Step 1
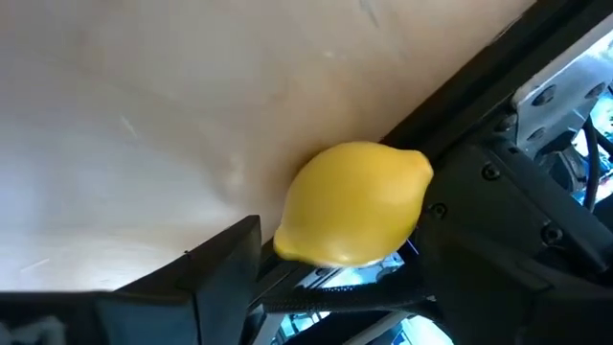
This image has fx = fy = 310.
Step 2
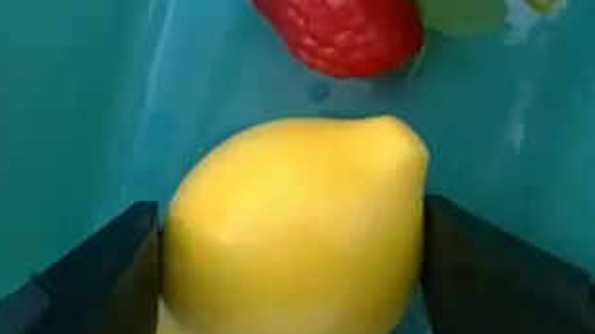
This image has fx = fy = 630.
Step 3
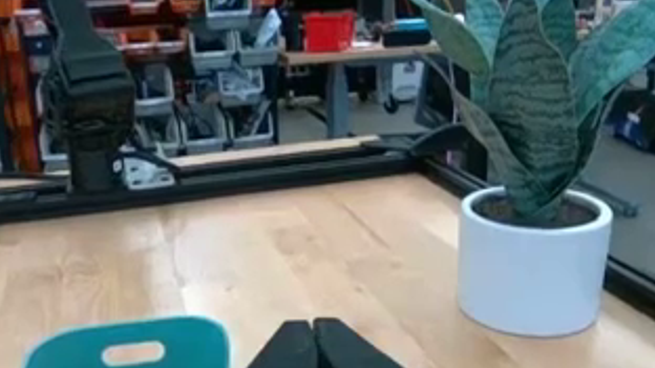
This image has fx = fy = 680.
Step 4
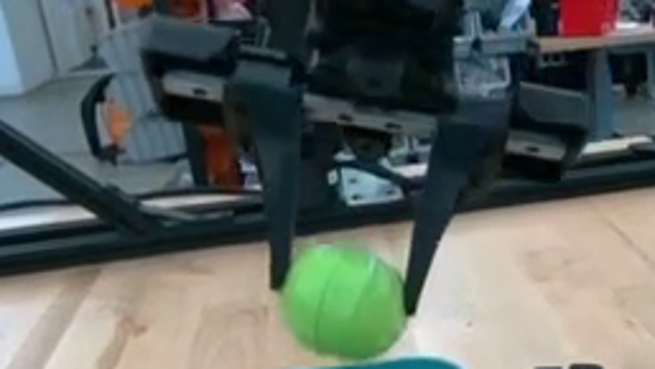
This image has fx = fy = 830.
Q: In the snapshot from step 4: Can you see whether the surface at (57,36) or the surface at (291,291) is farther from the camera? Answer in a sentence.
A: The surface at (57,36), it's more distant.
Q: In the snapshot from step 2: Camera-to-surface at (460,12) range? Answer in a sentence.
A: I'd estimate 10.5 centimeters.
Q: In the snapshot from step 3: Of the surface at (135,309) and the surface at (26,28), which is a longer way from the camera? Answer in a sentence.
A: It's the surface at (26,28).
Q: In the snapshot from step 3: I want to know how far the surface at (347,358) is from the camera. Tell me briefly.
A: Somewhere near 8.8 centimeters.
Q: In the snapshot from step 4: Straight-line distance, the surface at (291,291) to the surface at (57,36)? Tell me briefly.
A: approx 518.7 centimeters
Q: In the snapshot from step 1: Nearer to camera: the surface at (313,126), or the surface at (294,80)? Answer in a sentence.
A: The surface at (294,80) is in front.
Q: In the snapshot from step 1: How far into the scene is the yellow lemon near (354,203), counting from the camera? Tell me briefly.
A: Somewhere near 10.6 centimeters.
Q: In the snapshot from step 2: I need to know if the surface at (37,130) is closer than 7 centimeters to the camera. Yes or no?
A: No.
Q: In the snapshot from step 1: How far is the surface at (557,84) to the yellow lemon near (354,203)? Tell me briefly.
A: About 9.2 centimeters.
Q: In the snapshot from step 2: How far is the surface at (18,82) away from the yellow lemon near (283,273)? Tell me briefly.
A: approx 6.3 centimeters
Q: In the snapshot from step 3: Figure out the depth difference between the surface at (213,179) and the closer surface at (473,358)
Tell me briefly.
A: by 30.4 centimeters
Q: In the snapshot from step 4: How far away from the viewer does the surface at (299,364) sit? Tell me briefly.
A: Around 50.5 centimeters.
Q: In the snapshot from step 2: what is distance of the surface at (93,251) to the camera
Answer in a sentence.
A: I'd say 8.2 centimeters.
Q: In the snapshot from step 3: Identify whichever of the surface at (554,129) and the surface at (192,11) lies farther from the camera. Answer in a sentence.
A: The farther one is the surface at (192,11).
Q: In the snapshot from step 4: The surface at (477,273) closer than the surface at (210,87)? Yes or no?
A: No.
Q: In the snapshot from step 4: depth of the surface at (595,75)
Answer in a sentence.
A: It's about 251.9 centimeters away.
